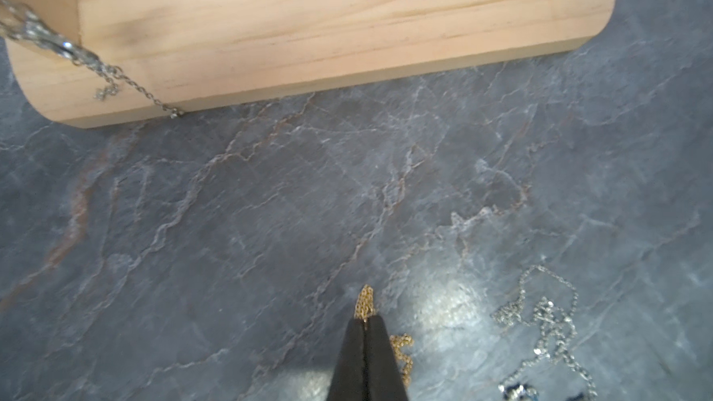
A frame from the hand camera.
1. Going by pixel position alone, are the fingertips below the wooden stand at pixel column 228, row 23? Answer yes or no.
Yes.
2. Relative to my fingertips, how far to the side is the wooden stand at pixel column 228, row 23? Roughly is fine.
Best guess: 5 cm left.
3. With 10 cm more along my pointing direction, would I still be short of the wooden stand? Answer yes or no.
no
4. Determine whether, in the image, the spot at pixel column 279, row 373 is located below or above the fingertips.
In the image, the spot at pixel column 279, row 373 is below the fingertips.
